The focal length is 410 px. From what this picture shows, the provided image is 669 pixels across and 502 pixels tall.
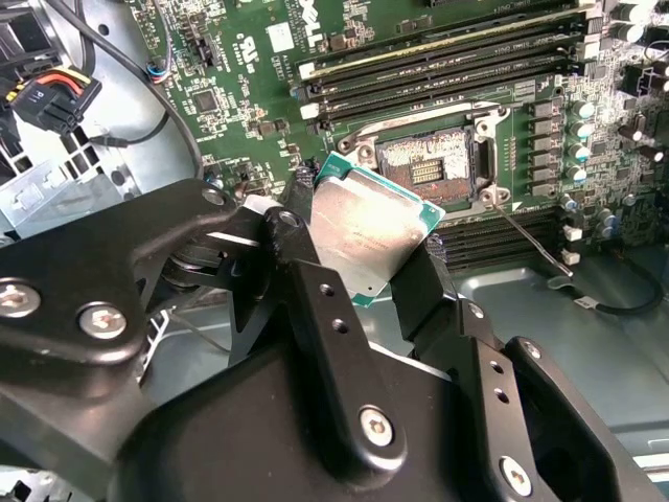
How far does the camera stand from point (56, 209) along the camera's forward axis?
0.20 metres

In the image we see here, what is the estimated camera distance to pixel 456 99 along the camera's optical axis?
0.777 ft

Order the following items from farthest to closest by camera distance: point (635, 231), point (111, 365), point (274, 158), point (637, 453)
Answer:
point (635, 231), point (274, 158), point (637, 453), point (111, 365)

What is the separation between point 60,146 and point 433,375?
0.24 m

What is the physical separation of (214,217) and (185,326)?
0.26m

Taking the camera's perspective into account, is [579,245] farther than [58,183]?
Yes

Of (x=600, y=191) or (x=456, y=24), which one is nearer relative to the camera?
(x=456, y=24)

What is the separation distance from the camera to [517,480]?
0.07 metres

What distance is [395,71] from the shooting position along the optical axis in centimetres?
22.6

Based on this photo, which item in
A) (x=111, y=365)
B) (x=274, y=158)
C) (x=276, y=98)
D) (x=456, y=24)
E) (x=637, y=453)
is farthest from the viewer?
(x=274, y=158)

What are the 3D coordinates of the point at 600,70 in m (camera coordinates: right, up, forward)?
(0.149, 0.100, 0.228)

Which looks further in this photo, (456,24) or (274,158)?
(274,158)

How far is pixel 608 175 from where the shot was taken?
262 mm

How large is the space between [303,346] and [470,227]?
23.1 cm

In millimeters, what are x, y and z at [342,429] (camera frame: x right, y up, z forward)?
(1, -27, 61)

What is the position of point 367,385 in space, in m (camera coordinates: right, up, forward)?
(0.006, -0.023, 0.071)

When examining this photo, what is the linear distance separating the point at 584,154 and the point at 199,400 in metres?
0.27

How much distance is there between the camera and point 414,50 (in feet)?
0.72

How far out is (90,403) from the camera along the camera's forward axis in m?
0.06

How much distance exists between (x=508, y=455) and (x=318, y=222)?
0.308 ft

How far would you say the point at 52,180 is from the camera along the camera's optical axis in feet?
0.73

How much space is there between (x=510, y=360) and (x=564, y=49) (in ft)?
0.63

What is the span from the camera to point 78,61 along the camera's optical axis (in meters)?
0.21
